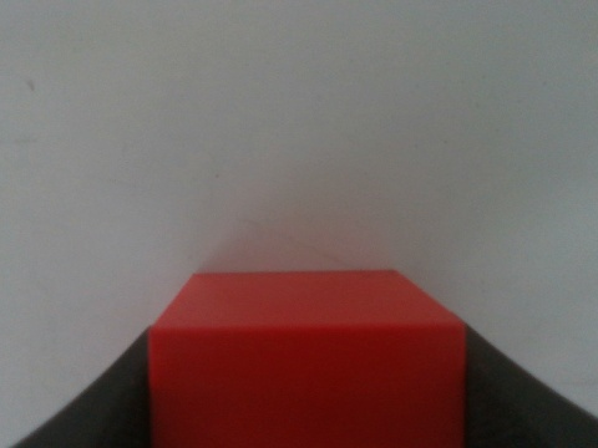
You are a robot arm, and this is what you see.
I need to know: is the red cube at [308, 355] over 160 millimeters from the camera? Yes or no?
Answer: No
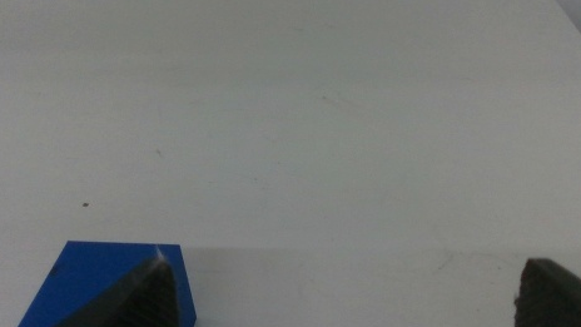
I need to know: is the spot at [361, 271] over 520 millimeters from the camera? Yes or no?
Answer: No
